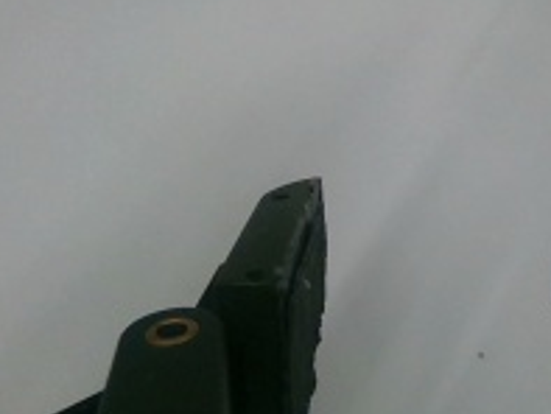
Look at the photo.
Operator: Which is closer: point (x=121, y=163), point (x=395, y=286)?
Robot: point (x=395, y=286)
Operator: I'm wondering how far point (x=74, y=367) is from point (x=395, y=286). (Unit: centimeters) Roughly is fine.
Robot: 10 centimetres
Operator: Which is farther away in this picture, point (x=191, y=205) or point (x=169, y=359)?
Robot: point (x=191, y=205)
